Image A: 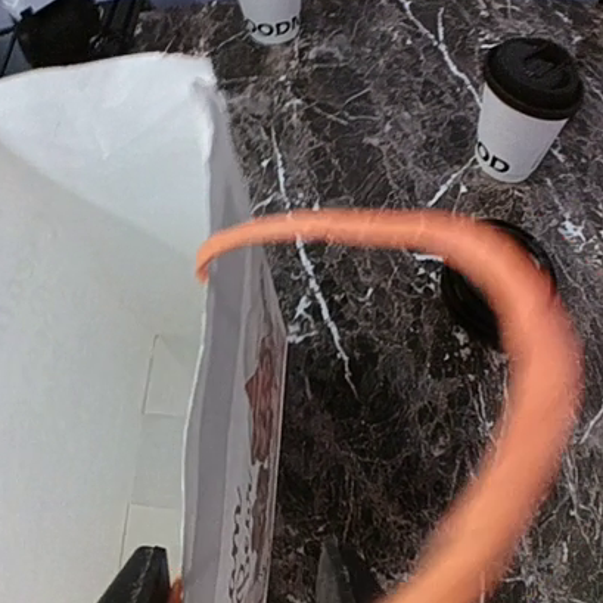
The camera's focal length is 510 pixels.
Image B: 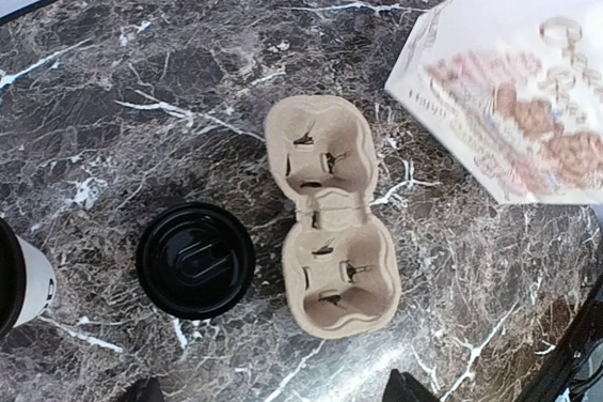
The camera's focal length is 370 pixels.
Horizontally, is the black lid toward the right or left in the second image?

left

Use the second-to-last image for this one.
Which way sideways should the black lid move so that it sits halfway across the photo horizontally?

left

